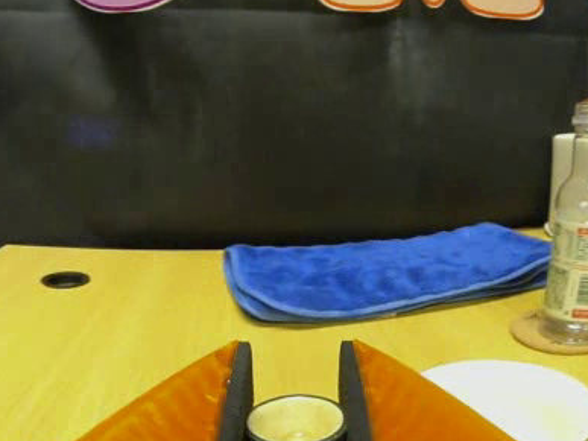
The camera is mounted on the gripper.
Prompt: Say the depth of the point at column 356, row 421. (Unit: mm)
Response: 109 mm, roughly.

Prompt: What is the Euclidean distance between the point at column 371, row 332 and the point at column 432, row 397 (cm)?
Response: Roughly 27.8 cm.

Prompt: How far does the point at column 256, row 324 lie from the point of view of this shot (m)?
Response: Estimated at 0.417 m.

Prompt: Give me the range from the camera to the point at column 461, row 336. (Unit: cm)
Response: The point at column 461, row 336 sits about 37.0 cm away.

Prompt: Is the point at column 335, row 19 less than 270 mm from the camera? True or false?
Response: False

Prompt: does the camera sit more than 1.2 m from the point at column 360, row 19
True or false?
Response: False

